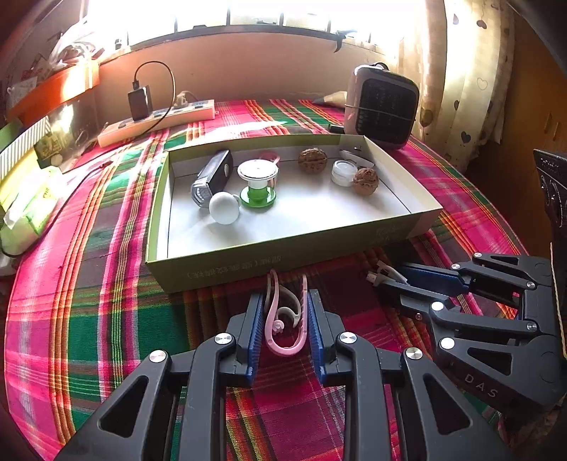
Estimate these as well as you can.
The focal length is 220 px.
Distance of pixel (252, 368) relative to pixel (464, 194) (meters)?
0.388
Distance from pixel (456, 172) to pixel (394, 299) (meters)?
0.378
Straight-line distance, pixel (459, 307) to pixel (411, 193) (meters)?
0.144
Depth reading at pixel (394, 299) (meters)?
0.129
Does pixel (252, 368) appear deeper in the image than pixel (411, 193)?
nope
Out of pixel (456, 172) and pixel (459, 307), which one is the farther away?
pixel (456, 172)
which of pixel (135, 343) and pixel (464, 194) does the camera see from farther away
pixel (464, 194)
